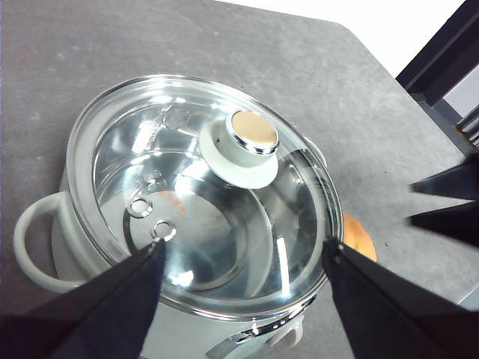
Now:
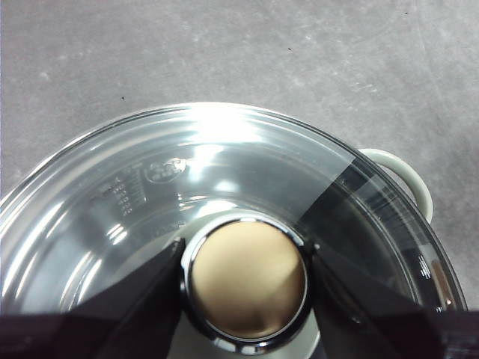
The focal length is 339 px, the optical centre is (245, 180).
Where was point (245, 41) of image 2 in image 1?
[212, 74]
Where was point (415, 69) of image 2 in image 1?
[321, 120]
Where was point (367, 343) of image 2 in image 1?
on the gripper
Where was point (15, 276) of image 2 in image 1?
[99, 138]
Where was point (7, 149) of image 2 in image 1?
[28, 98]
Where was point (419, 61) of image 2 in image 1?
[324, 116]
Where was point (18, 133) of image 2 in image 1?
[37, 89]
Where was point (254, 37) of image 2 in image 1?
[218, 73]
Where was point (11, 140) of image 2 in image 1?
[32, 93]
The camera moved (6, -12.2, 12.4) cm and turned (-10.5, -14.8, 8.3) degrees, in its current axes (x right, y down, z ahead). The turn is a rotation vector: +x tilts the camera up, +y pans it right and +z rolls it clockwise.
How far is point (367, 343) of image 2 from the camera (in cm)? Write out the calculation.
Match in image 1: it moves with the camera, so can't triangulate
Depth by eye ≈ 8.4 cm
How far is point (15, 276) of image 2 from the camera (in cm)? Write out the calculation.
Match in image 1: (99, 138)
Lens distortion: small
Without the rotation = (99, 138) rotated by (10.5, 14.8, -8.3) degrees = (183, 93)
Shift in y = 93 - 276 = -183 px
Pixels from centre = 93 - 180 = -87 px
Depth = (focal length · move down - pixels from centre · move ahead) / shift = (339 · (-12.2) - (-87) · 12.4) / (-183) = (-4135.8 - (-1078.8)) / (-183) = -3057 / (-183) = 16.7 cm
